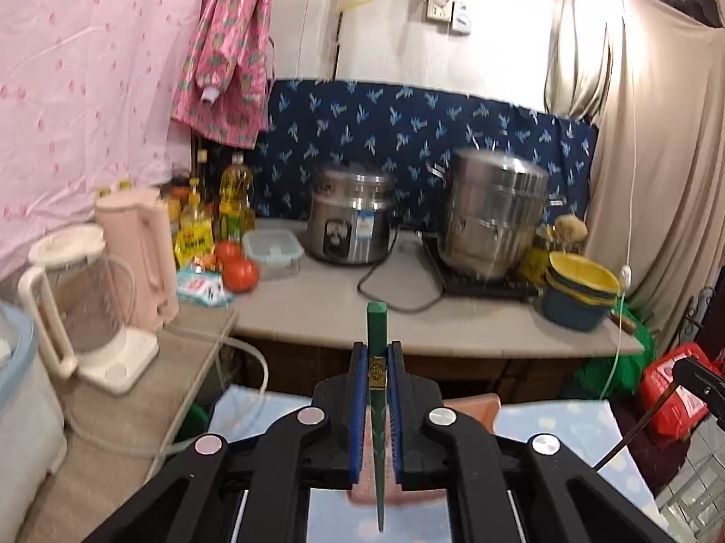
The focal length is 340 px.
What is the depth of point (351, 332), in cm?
67.7
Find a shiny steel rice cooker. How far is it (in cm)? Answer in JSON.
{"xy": [353, 217], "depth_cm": 86.1}
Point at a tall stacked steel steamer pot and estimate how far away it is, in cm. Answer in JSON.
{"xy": [497, 217], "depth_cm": 77.5}
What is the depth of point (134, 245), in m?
0.447
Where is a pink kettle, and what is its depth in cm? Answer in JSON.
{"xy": [140, 248], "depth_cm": 45.5}
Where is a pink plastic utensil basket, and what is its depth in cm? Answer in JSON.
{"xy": [477, 406], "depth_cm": 38.5}
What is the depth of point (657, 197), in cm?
90.3
